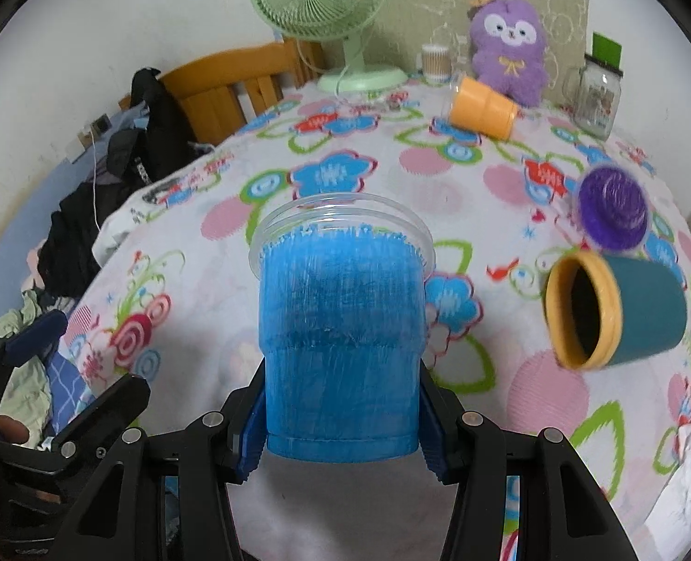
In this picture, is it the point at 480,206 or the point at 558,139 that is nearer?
the point at 480,206

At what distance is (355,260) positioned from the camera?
0.279 ft

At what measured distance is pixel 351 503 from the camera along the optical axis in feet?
0.356

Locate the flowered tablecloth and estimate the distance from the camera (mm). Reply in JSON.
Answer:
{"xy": [344, 178], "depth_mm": 256}

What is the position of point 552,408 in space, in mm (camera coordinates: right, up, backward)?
(116, -70, -117)

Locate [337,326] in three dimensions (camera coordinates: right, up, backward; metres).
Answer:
(-0.002, -0.013, -0.079)

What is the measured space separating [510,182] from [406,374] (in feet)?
0.767

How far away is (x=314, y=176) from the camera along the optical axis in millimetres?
266

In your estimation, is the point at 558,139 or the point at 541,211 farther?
the point at 558,139

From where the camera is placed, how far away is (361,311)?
0.080 m

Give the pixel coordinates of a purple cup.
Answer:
(613, 211)

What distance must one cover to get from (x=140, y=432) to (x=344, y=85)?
0.536m

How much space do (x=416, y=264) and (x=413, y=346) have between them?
0.089ft

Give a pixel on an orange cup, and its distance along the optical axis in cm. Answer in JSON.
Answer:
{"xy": [483, 109], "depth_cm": 24.4}

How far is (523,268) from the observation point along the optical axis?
0.172 meters

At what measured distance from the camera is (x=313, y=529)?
0.101 m

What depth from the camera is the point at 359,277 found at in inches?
3.29

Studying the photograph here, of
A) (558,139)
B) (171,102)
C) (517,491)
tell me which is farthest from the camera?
(171,102)

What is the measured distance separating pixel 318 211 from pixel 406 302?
4.0 centimetres

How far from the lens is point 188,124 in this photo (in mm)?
777

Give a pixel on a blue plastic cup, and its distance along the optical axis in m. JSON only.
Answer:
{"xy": [342, 345], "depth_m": 0.078}
